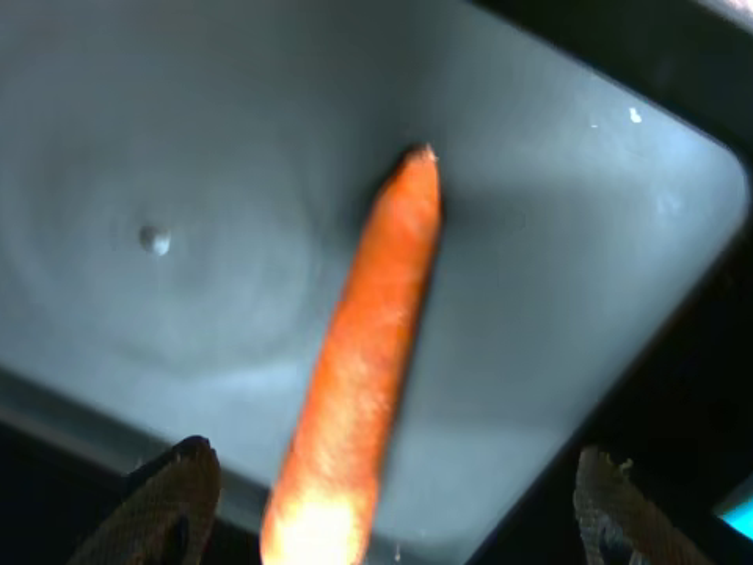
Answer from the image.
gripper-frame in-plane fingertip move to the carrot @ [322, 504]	left by 0.019 metres; down by 0.039 metres
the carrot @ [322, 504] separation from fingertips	0.049 metres
